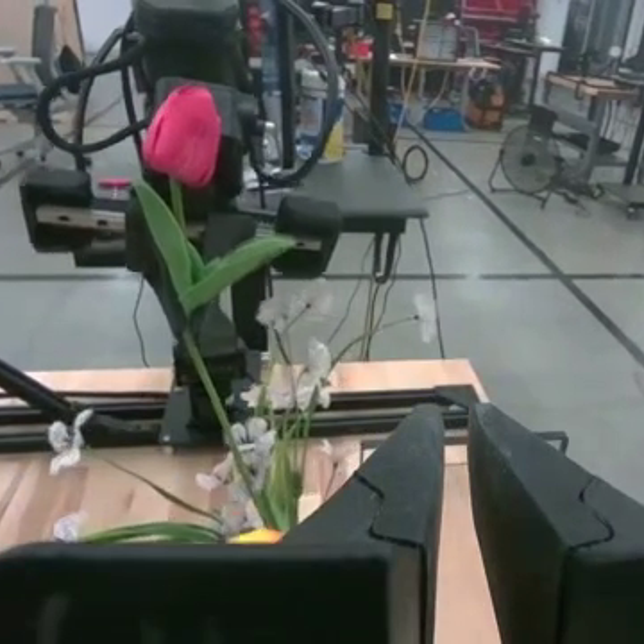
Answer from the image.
The true length of the red tulip, not its pixel size, is 2 in.
Between the red tulip and the green leaf near 256,253, the one lying at greater depth is the green leaf.
The segment joining the red tulip near 185,133 and the green leaf near 256,253 has a length of 3 in.
